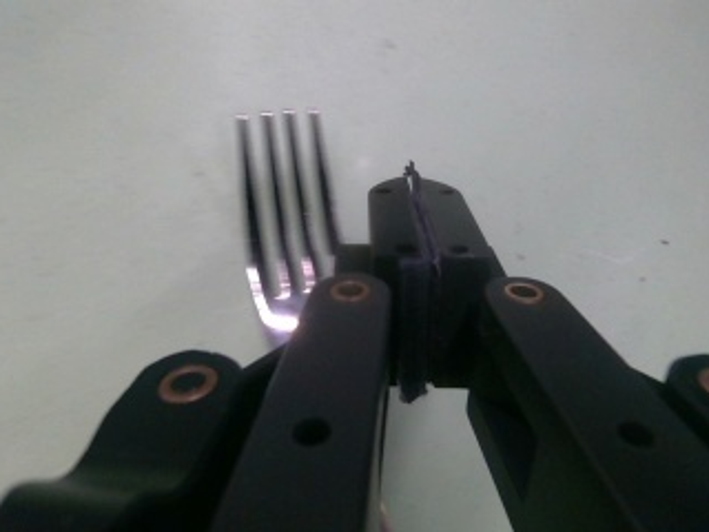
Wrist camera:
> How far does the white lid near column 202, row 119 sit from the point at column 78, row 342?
I can't find the white lid in this picture.
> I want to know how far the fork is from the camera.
4.9 inches or so.
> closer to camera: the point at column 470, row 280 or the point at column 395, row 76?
That would be the point at column 470, row 280.
